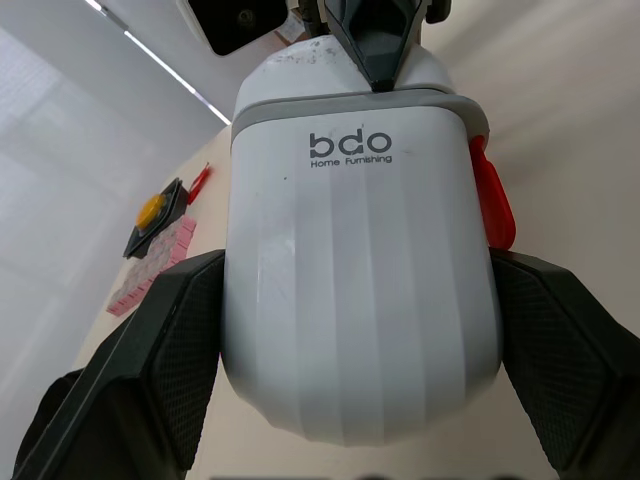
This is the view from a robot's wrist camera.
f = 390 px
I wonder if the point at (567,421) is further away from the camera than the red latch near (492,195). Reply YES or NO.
NO
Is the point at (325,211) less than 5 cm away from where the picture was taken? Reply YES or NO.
NO
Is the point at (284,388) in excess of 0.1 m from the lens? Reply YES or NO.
NO
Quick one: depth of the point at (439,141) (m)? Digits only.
0.092
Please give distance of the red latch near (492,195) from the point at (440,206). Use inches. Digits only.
1.2
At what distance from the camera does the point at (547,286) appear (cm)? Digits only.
7.1
